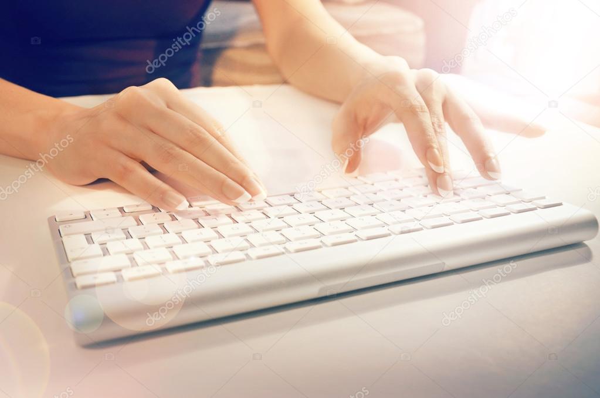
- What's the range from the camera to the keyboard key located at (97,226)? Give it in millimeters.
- 415 mm.
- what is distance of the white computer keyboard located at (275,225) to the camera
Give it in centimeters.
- 42.0 cm.
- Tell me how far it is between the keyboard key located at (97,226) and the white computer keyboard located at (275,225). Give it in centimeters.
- 9.3 cm.
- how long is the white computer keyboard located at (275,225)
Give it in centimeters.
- 26.5 cm.
